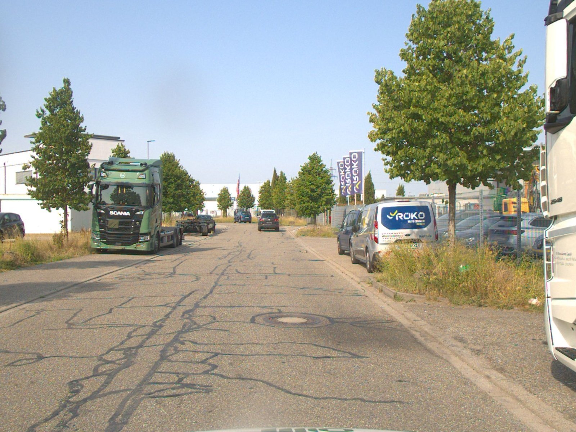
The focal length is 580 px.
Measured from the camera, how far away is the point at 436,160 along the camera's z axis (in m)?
10.7

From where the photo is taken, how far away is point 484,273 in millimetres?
9648

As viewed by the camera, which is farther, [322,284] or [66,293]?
[322,284]

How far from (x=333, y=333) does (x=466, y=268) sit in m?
3.24

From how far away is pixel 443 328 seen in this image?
25.5 feet

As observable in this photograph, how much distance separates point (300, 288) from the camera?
479 inches

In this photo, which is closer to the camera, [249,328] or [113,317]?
[249,328]

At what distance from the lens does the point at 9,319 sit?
8.87 metres

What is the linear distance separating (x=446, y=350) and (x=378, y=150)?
5.77m

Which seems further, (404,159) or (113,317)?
(404,159)

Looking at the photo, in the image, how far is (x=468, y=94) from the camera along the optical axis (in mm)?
10152

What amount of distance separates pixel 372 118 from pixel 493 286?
4168 millimetres

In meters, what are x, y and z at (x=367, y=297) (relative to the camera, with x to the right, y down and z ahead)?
(1.50, 1.46, 10.96)

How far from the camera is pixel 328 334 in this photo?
7.45 m

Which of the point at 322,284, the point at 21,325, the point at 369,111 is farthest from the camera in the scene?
the point at 322,284

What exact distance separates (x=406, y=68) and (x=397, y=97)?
98cm

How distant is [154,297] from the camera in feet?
35.2

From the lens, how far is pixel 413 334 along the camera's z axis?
24.7ft

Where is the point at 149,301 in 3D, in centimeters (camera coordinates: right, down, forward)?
(-245, 145, 1025)

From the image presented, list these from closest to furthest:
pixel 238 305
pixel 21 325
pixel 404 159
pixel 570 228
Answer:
1. pixel 570 228
2. pixel 21 325
3. pixel 238 305
4. pixel 404 159

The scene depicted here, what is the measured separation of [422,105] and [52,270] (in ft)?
35.6

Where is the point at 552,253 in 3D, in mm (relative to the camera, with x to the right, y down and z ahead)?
(2312, 316, 5134)

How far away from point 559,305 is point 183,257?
17.8 m
